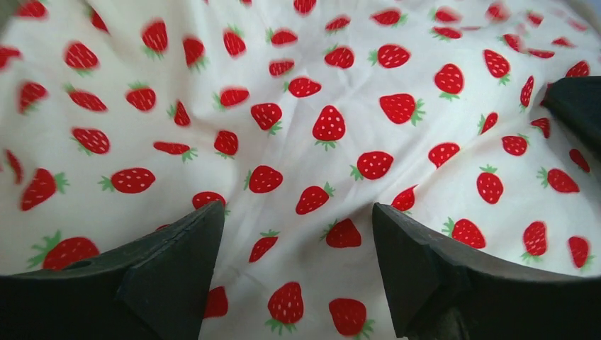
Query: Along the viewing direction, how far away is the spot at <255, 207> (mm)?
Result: 136
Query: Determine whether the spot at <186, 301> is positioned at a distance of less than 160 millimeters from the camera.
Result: Yes
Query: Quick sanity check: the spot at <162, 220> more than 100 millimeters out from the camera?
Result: Yes
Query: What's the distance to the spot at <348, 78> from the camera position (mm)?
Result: 155
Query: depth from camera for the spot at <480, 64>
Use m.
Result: 0.155
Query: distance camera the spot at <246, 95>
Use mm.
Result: 161
